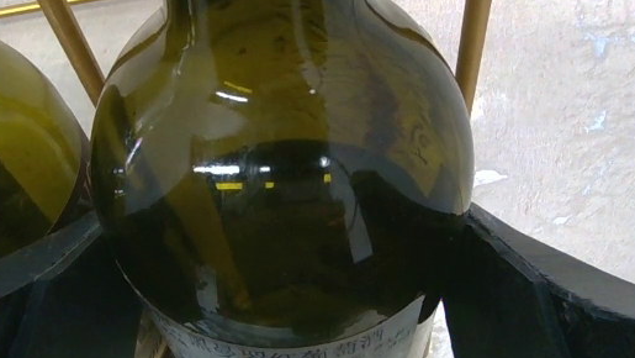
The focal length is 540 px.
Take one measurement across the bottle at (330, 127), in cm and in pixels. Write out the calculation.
Real size ~ 6.7 cm
Opposite edges: (93, 127), (467, 127)
Size in the image = 467 - 93 = 374 px
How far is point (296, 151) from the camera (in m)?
0.077
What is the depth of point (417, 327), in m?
0.109
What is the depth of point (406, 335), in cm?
10.6
